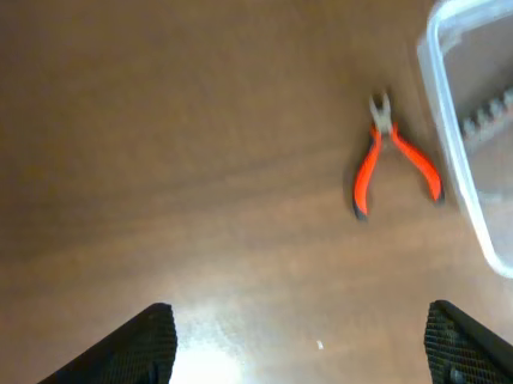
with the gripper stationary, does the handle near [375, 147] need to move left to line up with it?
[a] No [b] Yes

b

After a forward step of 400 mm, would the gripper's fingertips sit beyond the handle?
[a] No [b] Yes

b

